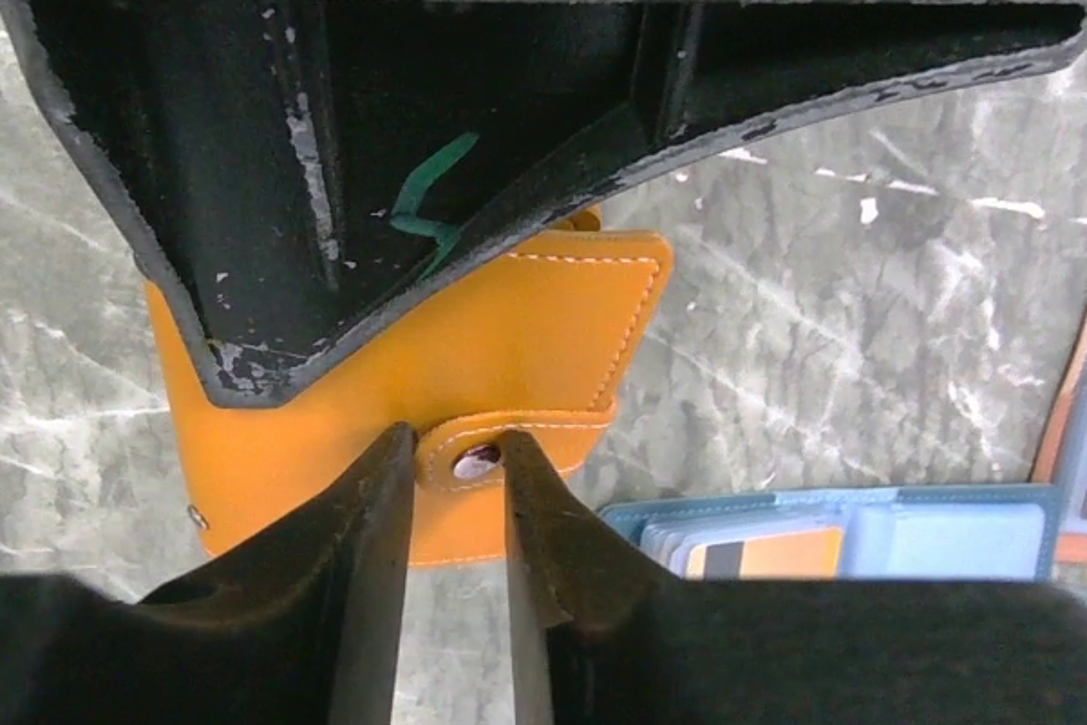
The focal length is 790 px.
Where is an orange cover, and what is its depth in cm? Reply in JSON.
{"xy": [507, 353], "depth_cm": 13.2}
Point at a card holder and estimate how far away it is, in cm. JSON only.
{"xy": [926, 532], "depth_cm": 24.5}
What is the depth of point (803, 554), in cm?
23.7
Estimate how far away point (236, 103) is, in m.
0.086
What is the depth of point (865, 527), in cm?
24.4
